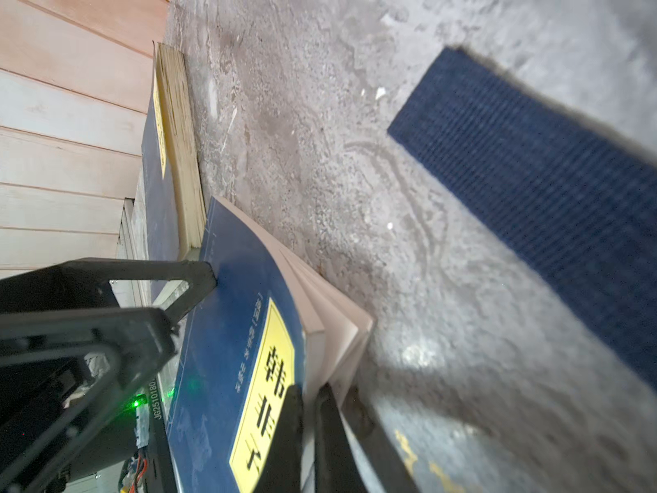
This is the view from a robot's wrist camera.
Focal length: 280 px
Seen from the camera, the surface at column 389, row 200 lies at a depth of 0.09m.
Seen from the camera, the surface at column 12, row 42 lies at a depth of 0.27m.
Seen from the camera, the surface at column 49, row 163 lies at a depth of 0.35m.
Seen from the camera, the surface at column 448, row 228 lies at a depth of 0.08m.
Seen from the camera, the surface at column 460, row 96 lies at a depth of 0.07m.
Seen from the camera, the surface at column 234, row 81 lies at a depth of 0.17m.
